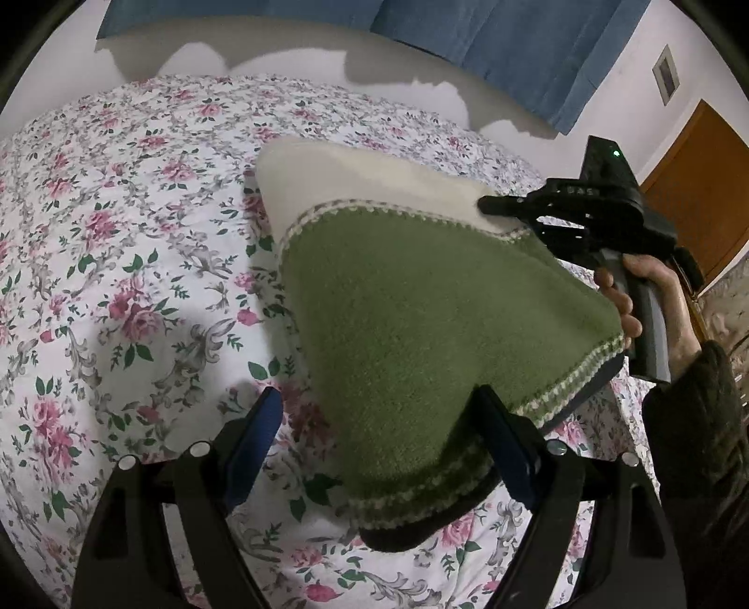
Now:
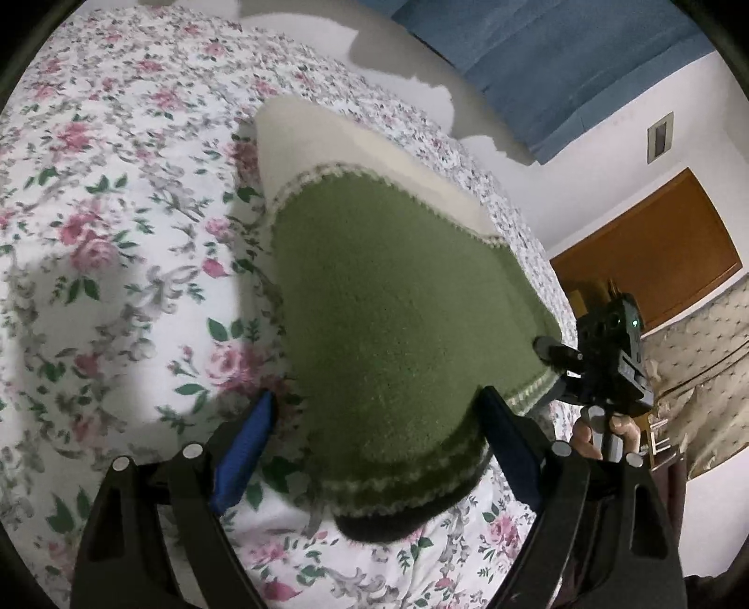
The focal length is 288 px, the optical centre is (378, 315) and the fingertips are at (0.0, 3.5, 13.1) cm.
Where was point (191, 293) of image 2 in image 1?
[231, 342]
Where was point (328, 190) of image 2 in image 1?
[327, 228]
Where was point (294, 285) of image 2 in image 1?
[306, 322]
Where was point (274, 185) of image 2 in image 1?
[280, 231]
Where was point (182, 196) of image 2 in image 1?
[210, 258]
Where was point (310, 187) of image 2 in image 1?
[309, 228]
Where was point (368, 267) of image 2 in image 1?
[370, 295]
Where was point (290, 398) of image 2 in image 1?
[324, 422]
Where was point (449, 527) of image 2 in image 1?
[499, 529]
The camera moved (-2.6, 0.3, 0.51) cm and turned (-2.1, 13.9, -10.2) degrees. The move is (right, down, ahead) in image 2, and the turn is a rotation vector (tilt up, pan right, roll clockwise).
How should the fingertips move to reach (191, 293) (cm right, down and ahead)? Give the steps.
Same point in image 1: (231, 342)
Lens distortion: too large to triangulate
Depth ≈ 11.3 cm
Right of the camera ≈ -8.7 cm
Down from the camera ≈ -1.0 cm
Offset = (right, down, depth) − fingertips = (-8.7, -1.0, 11.3) − (0.0, 3.5, 13.1) = (-8.7, -4.5, -1.8) cm
Is that point where the fingertips would close? no
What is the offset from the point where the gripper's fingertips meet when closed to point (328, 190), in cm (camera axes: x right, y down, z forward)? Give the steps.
Same point in image 1: (327, 228)
Lens distortion: small
With the camera's turn undone = (327, 228) rotated by (2.1, -13.9, 10.2) degrees = (269, 195)
Parallax in x = 269 − 328 = -59 px
Pixels from centre = 269 − 378 = -109 px
Depth = (focal length × move right − pixels from centre × move ahead) / parallax = (288 × (-2.6) − (-109) × 0.51) / (-59) = (-748.8 − (-55.59)) / (-59) = -693.21 / (-59) = 11.7 cm
Right of the camera ≈ -2.2 cm
Down from the camera ≈ -5.5 cm
Offset = (right, down, depth) − fingertips = (-2.2, -5.5, 11.7) − (0.0, 3.5, 13.1) = (-2.2, -9.0, -1.4) cm
Is that point where the fingertips would close? no
